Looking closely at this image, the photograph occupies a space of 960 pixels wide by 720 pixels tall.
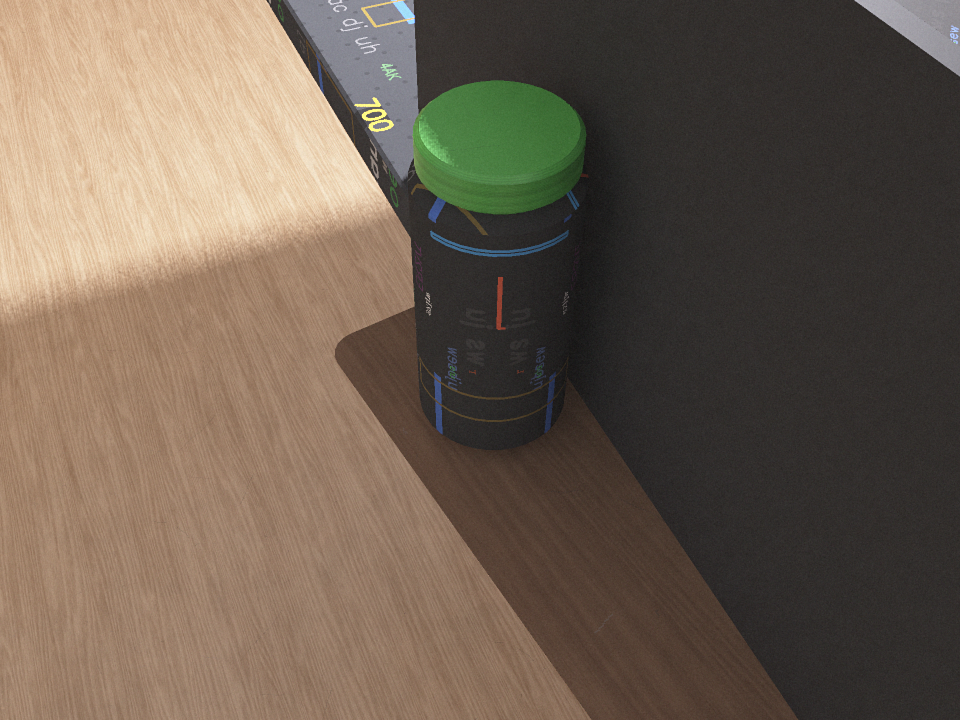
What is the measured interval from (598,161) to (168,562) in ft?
3.90

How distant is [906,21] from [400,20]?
468 millimetres

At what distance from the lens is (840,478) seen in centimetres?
26.8

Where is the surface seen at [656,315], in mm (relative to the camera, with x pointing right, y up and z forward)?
(59, 15, 337)

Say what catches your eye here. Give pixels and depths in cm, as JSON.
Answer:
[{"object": "jar", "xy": [495, 258], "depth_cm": 32.1}]

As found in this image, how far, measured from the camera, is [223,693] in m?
1.25

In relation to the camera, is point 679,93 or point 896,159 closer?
point 896,159

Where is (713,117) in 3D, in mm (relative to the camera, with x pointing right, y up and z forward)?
(63, 66, 271)

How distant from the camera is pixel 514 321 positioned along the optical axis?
34.4 centimetres

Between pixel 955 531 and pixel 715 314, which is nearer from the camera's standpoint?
pixel 955 531

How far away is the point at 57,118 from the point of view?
6.804 ft

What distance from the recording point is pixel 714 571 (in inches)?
14.01

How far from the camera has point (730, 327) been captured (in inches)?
11.64

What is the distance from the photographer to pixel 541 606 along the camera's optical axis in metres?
0.36

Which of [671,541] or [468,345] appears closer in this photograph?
[468,345]

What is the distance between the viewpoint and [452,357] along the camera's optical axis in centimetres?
36.3

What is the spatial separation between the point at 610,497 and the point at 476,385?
7.1cm

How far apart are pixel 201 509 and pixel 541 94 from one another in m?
1.22
